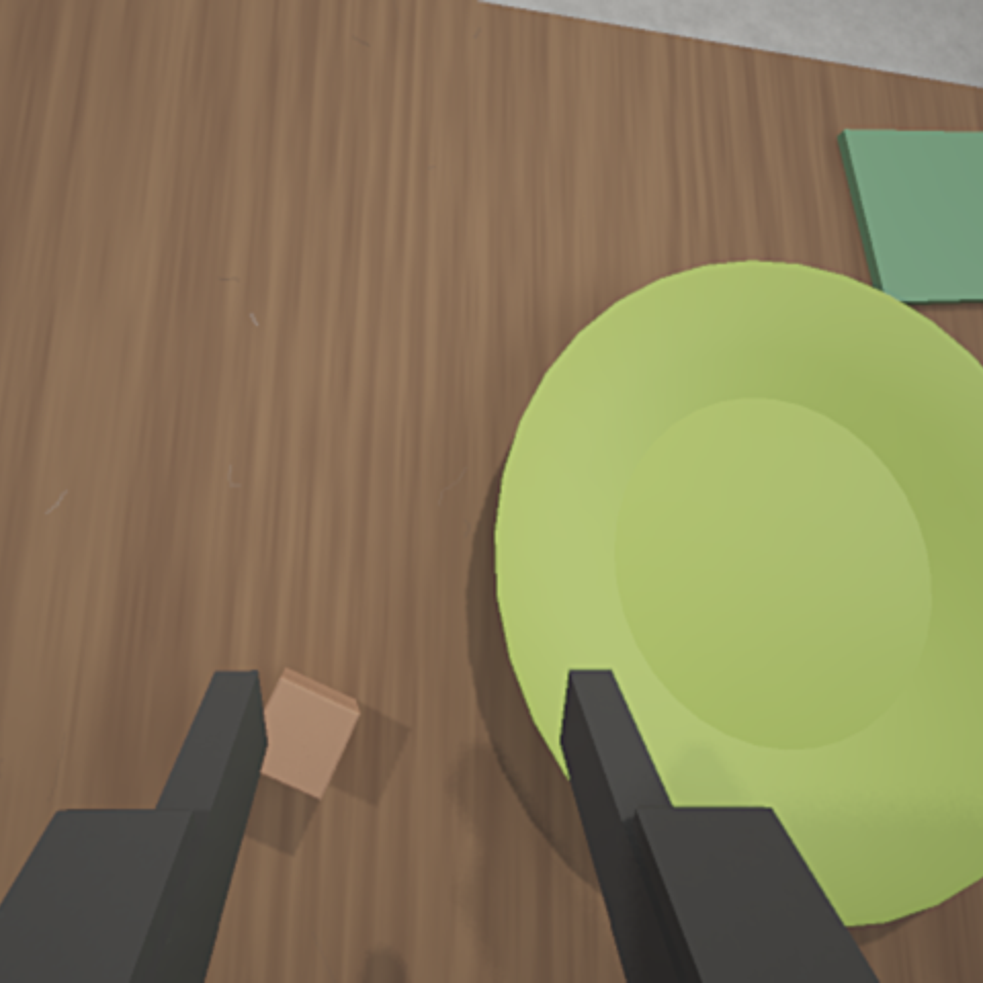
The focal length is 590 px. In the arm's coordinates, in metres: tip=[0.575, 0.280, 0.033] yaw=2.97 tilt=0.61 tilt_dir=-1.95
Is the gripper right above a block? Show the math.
Block: at (306, 732)
Spot straight below the gripper: (375, 655)
Error right in the picture ≈ -0.021 m
Error up in the picture ≈ -0.018 m
Picture right, in the arm's axes = (cos(yaw), sin(yaw)) = (cos(2.97), sin(2.97)) = (-0.985, 0.171)
Picture up, in the arm's axes = (-sin(yaw), cos(yaw)) = (-0.171, -0.985)
Move = error right · picture right + error up · picture up = -0.021 · (-0.985, 0.171) + (-0.018) · (-0.171, -0.985) = (0.024, 0.014) m
New position = tip + move = (0.575, 0.280) + (0.024, 0.014) = (0.599, 0.294) m
Length of the move = √(0.024² + 0.014²) = 0.028 m
Lined up (within 0.02 m)? 0.028 ≥ 0.02, so no
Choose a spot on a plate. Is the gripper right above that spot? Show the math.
Plate: at (799, 572)
Spot straight below the gripper: (375, 655)
Error right in the picture ≈ 0.156 m
Error up in the picture ≈ 0.027 m
Picture right, in the arm's axes = (cos(yaw), sin(yaw)) = (cos(2.97), sin(2.97)) = (-0.985, 0.171)
Picture up, in the arm's axes = (-sin(yaw), cos(yaw)) = (-0.171, -0.985)
Move = error right · picture right + error up · picture up = 0.156 · (-0.985, 0.171) + 0.027 · (-0.171, -0.985) = (-0.158, 0.000) m
New position = tip + move = (0.575, 0.280) + (-0.158, 0.000) = (0.417, 0.280) m
Length of the move = √((-0.158)² + 0.000²) = 0.158 m
Lined up (within 0.02 m)? 0.158 ≥ 0.02, so no
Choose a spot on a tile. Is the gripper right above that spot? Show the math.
Tile: at (938, 218)
Spot straight below the gripper: (375, 655)
Error right in the picture ≈ 0.243 m
Error up in the picture ≈ 0.178 m
Picture right, in the arm's axes = (cos(yaw), sin(yaw)) = (cos(2.97), sin(2.97)) = (-0.985, 0.171)
Picture up, in the arm's axes = (-sin(yaw), cos(yaw)) = (-0.171, -0.985)
Move = error right · picture right + error up · picture up = 0.243 · (-0.985, 0.171) + 0.178 · (-0.171, -0.985) = (-0.270, -0.134) m
New position = tip + move = (0.575, 0.280) + (-0.270, -0.134) = (0.305, 0.146) m
Length of the move = √((-0.270)² + (-0.134)²) = 0.301 m
Lined up (within 0.02 m)? 0.301 ≥ 0.02, so no
